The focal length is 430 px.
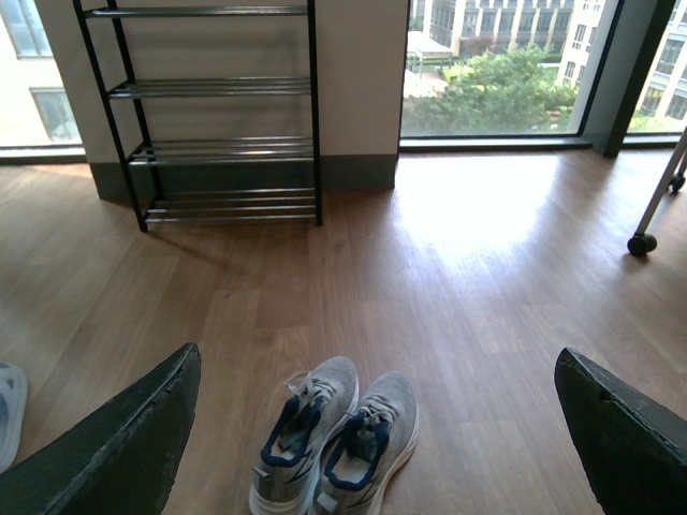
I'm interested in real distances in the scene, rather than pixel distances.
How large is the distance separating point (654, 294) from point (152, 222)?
1.26m

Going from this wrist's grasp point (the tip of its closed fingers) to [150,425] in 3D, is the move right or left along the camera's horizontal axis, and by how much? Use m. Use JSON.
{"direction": "left", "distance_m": 0.042}

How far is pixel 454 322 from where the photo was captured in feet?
2.82

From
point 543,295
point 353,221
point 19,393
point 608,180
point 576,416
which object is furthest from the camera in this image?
point 608,180

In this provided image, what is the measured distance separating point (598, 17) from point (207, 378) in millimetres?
1820

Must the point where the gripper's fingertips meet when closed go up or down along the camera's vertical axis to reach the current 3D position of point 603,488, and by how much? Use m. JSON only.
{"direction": "down", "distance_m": 0.021}

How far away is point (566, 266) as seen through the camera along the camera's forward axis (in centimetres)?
103.7

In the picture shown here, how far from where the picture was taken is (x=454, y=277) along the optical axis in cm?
99.3

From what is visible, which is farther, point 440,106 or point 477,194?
point 440,106

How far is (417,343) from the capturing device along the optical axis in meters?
0.81

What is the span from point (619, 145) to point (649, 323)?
1081 mm

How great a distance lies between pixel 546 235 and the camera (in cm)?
117.0

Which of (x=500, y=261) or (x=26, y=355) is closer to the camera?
(x=26, y=355)

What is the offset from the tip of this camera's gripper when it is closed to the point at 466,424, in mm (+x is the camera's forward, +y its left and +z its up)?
(564, -184, -230)

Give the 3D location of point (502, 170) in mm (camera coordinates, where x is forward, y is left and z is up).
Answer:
(1576, -588, 343)

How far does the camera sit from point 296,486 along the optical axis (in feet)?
1.70

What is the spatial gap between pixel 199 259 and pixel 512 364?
0.74 m

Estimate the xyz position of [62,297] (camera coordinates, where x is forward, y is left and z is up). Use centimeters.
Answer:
(90.9, 60.2, -7.5)

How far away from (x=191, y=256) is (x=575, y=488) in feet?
2.94

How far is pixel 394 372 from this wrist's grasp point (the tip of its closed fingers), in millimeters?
638

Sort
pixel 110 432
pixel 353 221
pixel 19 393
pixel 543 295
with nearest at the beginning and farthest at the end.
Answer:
pixel 110 432, pixel 19 393, pixel 543 295, pixel 353 221

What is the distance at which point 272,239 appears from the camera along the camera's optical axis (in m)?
1.12

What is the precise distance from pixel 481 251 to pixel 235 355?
2.176 feet

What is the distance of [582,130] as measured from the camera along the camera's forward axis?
5.755 feet

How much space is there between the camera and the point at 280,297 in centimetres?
91.9

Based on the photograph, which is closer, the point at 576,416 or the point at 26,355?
the point at 576,416

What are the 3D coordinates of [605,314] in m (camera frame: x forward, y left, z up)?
(0.887, -0.549, -0.109)
